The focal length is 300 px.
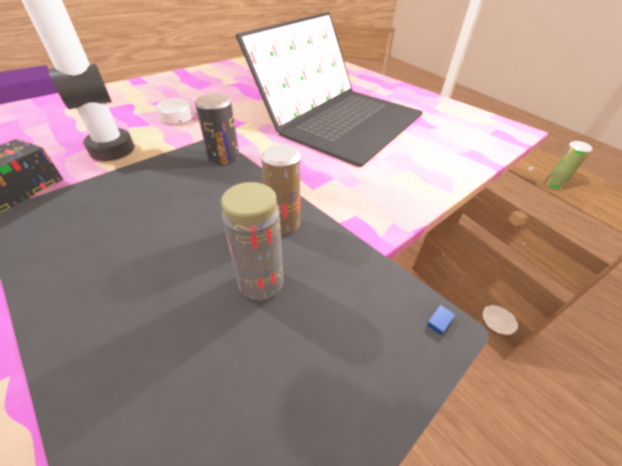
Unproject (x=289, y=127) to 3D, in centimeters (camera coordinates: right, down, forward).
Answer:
(-5.2, -25.2, 72.9)

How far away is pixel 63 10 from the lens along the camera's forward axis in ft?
1.631

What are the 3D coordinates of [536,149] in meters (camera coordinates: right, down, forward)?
(0.802, -0.295, 1.082)

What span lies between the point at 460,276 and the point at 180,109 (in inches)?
57.71

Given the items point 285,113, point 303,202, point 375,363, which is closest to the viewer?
point 375,363

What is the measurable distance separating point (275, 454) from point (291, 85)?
2.370 feet

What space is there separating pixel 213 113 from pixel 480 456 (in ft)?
4.338

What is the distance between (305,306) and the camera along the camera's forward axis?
39.6 centimetres

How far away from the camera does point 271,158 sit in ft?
1.304

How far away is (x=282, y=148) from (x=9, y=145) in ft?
1.642

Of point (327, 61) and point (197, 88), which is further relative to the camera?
point (197, 88)

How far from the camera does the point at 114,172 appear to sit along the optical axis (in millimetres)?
597

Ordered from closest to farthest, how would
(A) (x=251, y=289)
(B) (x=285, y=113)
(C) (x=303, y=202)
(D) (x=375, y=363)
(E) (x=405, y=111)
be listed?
(D) (x=375, y=363), (A) (x=251, y=289), (C) (x=303, y=202), (B) (x=285, y=113), (E) (x=405, y=111)

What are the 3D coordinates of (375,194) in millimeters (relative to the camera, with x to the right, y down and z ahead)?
(121, -72, 571)

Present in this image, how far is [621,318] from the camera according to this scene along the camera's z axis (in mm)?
1425

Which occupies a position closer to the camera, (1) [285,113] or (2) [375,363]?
(2) [375,363]

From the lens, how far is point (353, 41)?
1925mm

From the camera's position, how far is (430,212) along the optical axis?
21.23 inches

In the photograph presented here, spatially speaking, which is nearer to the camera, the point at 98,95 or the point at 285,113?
the point at 98,95

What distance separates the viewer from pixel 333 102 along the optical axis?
33.21 inches

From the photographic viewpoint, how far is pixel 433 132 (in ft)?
2.484

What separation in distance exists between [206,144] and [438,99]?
0.702 metres

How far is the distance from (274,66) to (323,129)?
178mm
